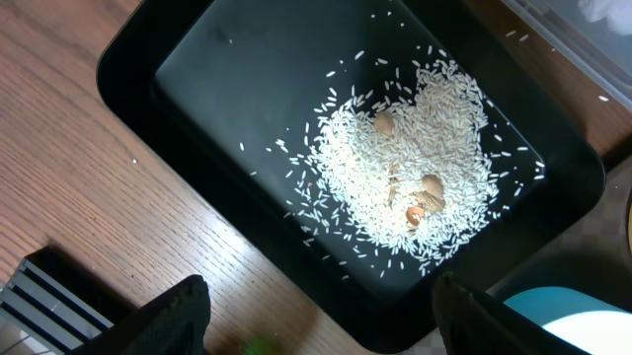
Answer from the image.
Prompt: What lateral offset do the fingertips have to make up to be aligned with the black tray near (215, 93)? (Unit: cm) Return JSON. Positive means right.
Response: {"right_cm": -7}

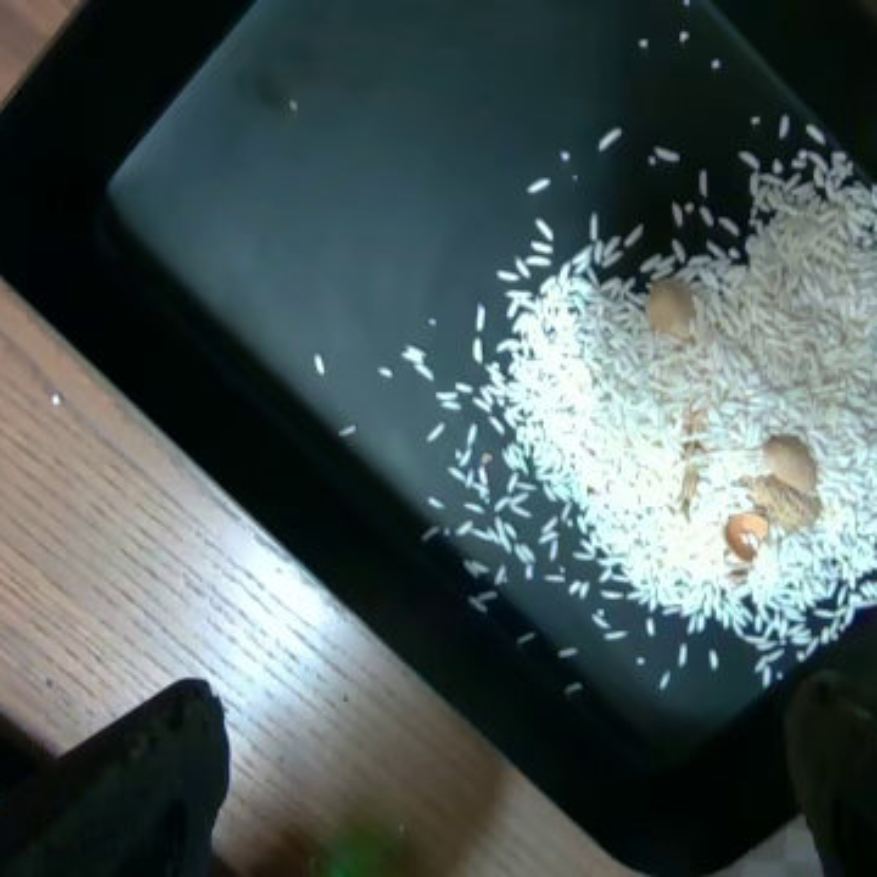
Prompt: What lateral offset do the fingertips have to make up to be aligned with the black tray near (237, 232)? (Unit: cm) Return JSON. Use signs: + is right.
Response: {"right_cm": -8}

